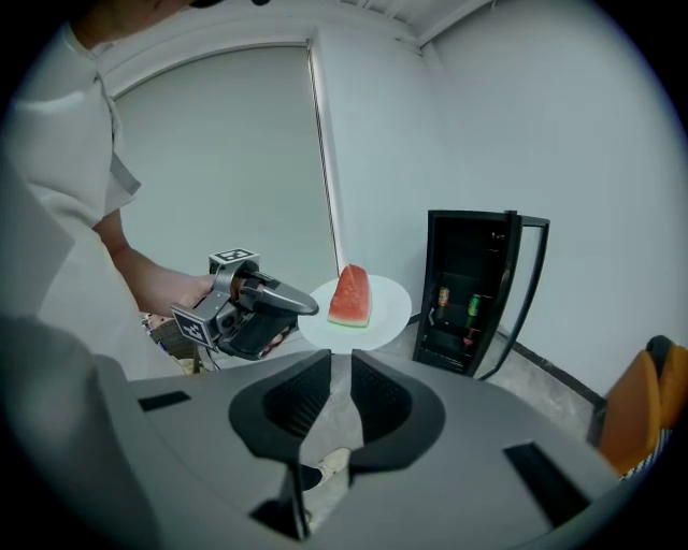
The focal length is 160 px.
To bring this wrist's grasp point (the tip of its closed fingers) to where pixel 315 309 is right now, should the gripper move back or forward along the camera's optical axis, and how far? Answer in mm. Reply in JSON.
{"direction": "forward", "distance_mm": 103}

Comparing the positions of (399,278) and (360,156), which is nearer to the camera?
(360,156)

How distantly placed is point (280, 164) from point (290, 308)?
1.068 metres

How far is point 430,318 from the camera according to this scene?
2.971ft

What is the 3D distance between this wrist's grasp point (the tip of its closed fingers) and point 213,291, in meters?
0.181

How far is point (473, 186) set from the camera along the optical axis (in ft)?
3.470

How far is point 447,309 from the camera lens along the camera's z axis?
0.964m

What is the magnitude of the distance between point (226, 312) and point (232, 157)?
1.136m

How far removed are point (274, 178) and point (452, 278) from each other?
131.1cm

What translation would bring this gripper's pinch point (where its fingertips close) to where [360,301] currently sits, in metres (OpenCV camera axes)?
(0.027, -0.020, 0.080)

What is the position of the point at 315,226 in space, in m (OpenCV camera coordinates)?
(-0.194, -0.327, 1.091)

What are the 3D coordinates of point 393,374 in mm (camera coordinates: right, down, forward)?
(25, 50, 71)

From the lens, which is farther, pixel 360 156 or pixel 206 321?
pixel 360 156

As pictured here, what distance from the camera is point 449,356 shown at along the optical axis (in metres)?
0.922

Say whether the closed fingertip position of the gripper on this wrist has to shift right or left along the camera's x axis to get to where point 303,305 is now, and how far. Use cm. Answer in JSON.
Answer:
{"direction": "left", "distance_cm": 4.5}

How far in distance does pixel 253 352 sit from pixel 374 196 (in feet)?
3.520

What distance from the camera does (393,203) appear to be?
3.482 feet

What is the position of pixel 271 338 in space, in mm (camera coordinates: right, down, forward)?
(-96, 88, 198)

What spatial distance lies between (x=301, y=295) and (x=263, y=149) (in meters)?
1.120

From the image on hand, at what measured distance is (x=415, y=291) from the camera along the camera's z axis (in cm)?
137.7

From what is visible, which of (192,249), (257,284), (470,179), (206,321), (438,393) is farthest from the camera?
(470,179)

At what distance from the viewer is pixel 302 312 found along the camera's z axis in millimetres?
208

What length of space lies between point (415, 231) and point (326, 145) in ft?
2.923

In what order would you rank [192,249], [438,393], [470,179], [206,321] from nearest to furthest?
[438,393], [206,321], [192,249], [470,179]

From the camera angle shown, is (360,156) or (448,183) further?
(448,183)

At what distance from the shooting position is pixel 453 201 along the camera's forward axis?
1.192m

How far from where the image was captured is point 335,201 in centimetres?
100.4
